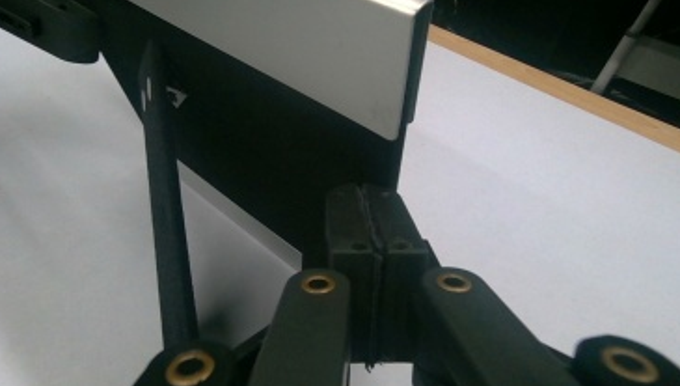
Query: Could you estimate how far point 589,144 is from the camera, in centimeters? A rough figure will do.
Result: 33 centimeters
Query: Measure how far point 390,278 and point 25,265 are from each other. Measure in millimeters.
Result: 197 millimeters
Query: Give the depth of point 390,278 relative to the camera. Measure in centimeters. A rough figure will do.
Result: 8 centimeters
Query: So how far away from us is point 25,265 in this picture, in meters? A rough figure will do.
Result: 0.19 meters
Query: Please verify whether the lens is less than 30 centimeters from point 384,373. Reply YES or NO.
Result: YES
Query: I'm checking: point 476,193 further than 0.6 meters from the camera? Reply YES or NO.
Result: NO
